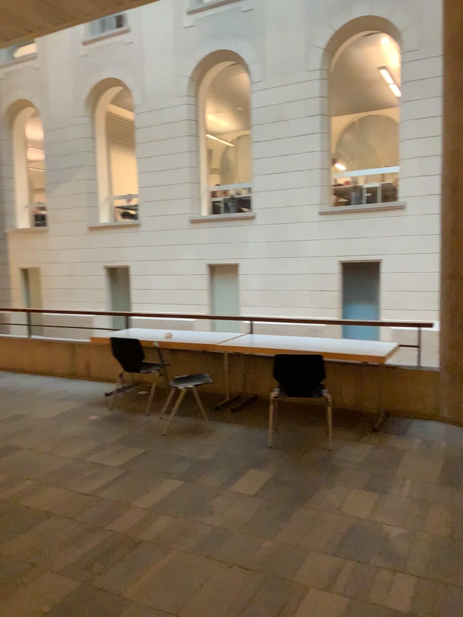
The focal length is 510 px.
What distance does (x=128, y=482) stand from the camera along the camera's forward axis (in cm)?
369

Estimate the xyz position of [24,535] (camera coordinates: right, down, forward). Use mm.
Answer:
(-1220, 1338, 2998)

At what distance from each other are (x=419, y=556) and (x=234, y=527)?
1.04 meters

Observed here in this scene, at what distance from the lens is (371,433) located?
459 cm

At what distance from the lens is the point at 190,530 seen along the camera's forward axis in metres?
3.02

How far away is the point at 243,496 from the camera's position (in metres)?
3.44

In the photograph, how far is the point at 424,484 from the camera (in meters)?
3.57

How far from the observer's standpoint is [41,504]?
3381mm

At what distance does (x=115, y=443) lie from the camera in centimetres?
449

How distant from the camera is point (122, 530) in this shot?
9.94ft

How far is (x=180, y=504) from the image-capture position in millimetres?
3355

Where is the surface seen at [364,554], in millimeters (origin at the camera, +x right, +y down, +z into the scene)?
(704, 1324, 2736)

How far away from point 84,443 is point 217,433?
118cm

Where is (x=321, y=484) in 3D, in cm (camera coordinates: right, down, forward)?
(62, 125, 359)
